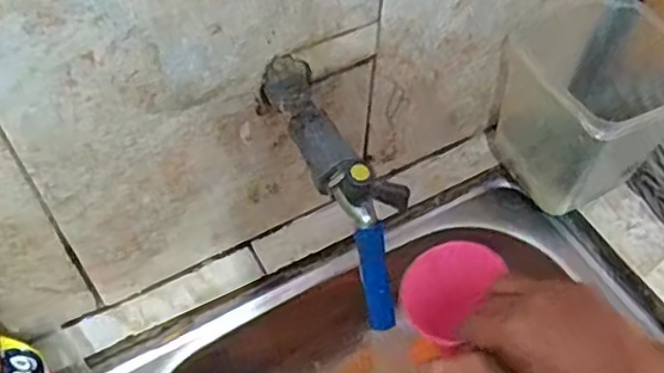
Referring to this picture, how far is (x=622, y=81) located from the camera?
63.3 cm

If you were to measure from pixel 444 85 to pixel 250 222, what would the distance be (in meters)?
0.206

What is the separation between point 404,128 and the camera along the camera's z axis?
0.613m

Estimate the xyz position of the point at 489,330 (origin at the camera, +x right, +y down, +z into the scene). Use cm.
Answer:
(10.1, 9.3, 43.6)

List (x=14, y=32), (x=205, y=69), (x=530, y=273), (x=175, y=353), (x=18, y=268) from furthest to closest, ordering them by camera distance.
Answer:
(x=530, y=273), (x=175, y=353), (x=18, y=268), (x=205, y=69), (x=14, y=32)

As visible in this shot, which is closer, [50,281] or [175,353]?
[50,281]

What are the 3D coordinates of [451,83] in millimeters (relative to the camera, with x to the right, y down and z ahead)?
(104, -90, 592)

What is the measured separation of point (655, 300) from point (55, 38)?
52.5 centimetres

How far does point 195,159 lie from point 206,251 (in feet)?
0.417

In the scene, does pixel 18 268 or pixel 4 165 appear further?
pixel 18 268

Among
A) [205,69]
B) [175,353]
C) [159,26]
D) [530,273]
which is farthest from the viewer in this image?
[530,273]

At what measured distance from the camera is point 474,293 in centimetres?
48.1

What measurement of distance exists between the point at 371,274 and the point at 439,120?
0.821 ft

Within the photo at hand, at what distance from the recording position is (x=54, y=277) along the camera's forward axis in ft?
1.671

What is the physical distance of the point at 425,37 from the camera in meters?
0.519

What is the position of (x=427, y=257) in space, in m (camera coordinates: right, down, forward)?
(0.070, 0.052, 0.498)

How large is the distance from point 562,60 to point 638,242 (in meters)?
0.182

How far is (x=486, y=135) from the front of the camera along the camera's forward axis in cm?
68.8

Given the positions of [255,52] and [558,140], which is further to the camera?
[558,140]

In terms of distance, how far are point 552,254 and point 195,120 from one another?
378mm

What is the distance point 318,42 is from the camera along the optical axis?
18.14 inches

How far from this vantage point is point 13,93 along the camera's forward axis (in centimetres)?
36.4

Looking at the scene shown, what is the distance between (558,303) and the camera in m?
0.428
